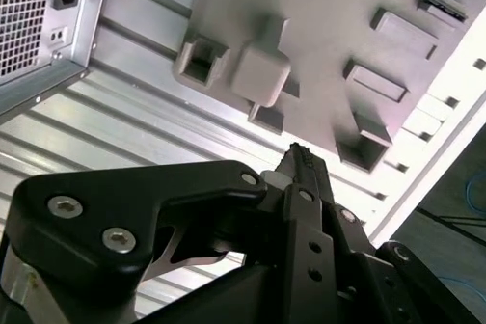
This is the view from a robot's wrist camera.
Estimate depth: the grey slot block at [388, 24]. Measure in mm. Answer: Around 311 mm
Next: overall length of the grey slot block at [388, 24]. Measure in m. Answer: Around 0.059 m
